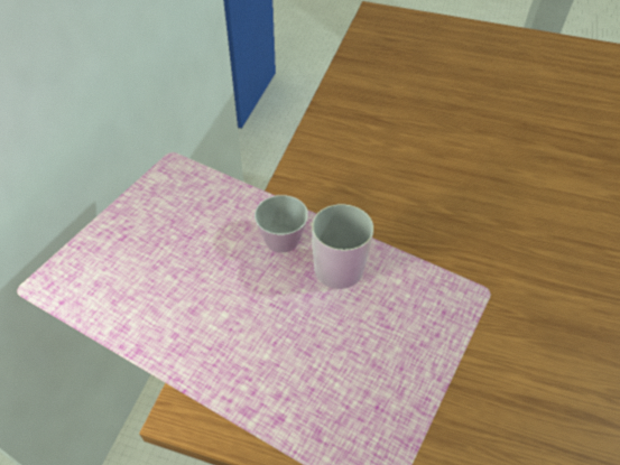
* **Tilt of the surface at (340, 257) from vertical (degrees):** 1
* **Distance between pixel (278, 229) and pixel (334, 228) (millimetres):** 96
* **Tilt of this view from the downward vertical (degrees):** 41
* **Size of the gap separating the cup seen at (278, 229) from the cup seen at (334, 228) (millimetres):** 22
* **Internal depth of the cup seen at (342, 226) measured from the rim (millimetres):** 89
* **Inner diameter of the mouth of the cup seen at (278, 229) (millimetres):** 72
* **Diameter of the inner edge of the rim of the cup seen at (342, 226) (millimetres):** 77
